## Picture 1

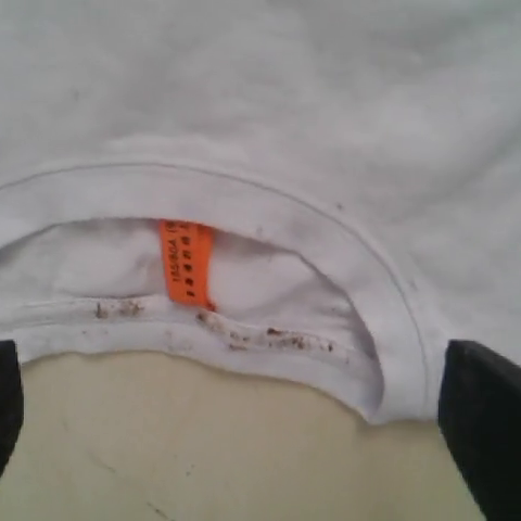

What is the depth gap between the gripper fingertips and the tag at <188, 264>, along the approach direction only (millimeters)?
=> 70 millimeters
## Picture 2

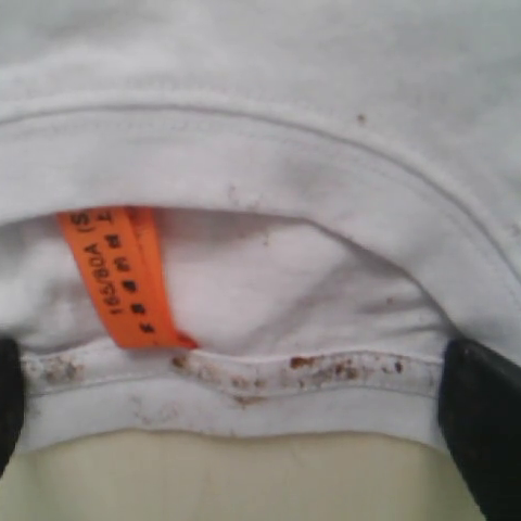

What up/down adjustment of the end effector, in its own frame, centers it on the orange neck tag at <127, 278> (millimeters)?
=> 27 millimeters up
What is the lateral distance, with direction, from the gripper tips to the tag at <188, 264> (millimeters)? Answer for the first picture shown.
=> 16 millimeters to the left
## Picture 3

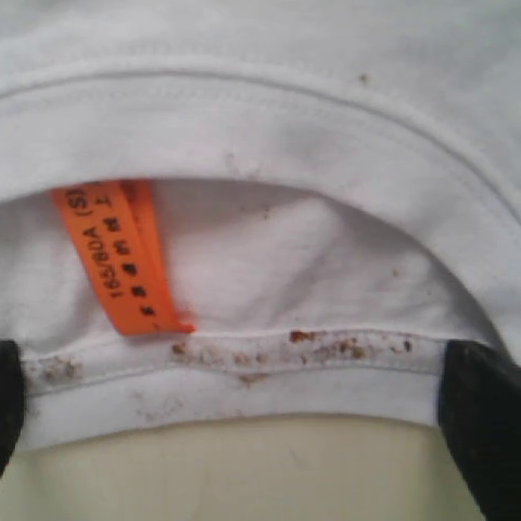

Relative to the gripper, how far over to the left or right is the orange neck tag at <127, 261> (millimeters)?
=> 21 millimeters to the left
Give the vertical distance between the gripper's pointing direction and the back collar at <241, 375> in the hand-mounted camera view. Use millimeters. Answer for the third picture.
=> 3 millimeters up
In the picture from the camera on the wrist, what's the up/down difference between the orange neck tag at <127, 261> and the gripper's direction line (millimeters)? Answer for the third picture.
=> 31 millimeters up
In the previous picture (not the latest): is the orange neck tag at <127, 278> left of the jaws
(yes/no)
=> yes
